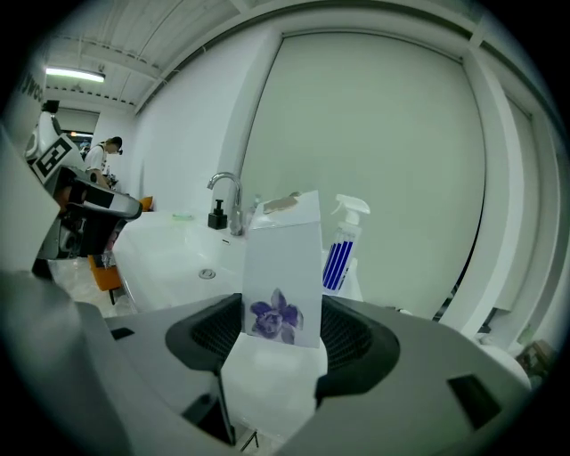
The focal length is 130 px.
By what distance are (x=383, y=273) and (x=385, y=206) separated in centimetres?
35.2

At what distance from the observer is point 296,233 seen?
0.097 m

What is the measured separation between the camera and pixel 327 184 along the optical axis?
648 millimetres

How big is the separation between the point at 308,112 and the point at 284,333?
3.065 ft

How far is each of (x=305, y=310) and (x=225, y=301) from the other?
53mm

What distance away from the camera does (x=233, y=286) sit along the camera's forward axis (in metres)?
0.453

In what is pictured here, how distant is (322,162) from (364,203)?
46.3cm

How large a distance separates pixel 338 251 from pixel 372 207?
45.2 cm

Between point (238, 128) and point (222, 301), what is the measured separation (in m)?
0.946

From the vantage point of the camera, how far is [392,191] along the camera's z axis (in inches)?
20.94

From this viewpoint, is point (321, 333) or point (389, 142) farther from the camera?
point (389, 142)

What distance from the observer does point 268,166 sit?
753mm

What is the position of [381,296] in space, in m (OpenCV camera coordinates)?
(0.558, 0.370, 0.600)

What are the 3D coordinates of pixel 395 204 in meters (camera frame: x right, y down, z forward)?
(0.559, -0.123, 0.533)

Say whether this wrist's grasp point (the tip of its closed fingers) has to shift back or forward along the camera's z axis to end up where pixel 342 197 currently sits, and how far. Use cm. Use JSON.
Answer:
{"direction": "forward", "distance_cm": 20.6}

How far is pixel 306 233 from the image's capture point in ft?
0.313

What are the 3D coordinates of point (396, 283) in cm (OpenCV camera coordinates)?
(62.3, 29.2, 56.4)

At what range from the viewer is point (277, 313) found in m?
0.084

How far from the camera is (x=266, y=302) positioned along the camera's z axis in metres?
0.089

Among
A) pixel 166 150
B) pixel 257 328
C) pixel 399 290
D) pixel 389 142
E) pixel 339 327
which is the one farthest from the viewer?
pixel 166 150

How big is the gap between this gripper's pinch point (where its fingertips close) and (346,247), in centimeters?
24.0

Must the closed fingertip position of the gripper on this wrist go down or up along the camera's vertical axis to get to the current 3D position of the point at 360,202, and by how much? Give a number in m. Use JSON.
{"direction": "up", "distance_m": 0.116}

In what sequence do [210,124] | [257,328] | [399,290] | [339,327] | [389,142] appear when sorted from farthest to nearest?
[210,124] > [399,290] > [389,142] > [257,328] > [339,327]

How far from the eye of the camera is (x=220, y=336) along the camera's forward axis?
2.47 inches

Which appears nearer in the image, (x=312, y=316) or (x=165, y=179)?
(x=312, y=316)

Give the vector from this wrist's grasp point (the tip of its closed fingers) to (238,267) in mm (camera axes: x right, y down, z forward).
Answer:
(-167, 100, 409)

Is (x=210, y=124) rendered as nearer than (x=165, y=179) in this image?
Yes
